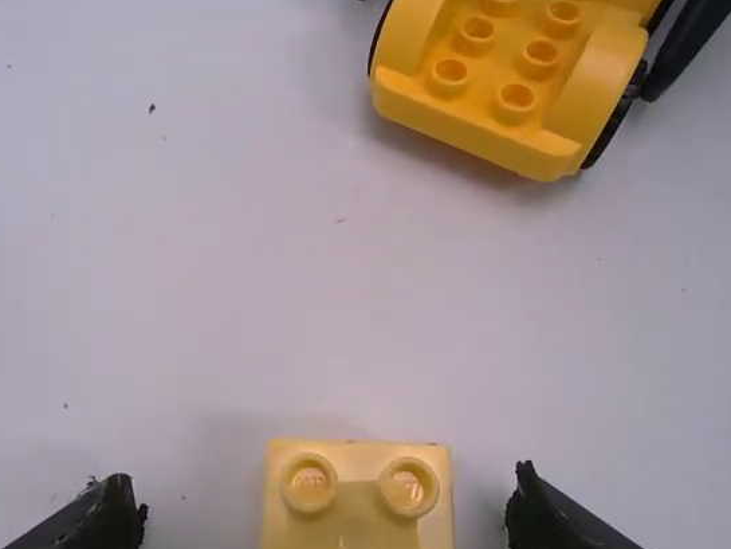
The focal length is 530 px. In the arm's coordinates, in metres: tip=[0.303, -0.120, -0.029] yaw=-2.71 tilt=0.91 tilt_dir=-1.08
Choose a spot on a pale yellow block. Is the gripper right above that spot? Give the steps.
Pale yellow block: pixel (358, 538)
Going straight down, the gripper lands at: (319, 505)
Offset right in the picture ~ 0.007 m
Offset up in the picture ~ -0.006 m
Picture right, in the arm's axes = (cos(yaw), sin(yaw)) = (cos(-2.71), sin(-2.71)) = (-0.908, -0.418)
Picture up, in the arm's axes = (-sin(yaw), cos(yaw)) = (0.418, -0.908)
Move = offset right * picture right + offset up * picture up = 0.007 * (-0.908, -0.418) + (-0.006) * (0.418, -0.908) = (-0.009, 0.003) m
Goal = tip + move = (0.303, -0.120) + (-0.009, 0.003) = (0.294, -0.117) m
Length of the move = sqrt((-0.009)**2 + 0.003**2) = 0.009 m
Lined up (within 0.02 m)? 0.009 < 0.02, so yes
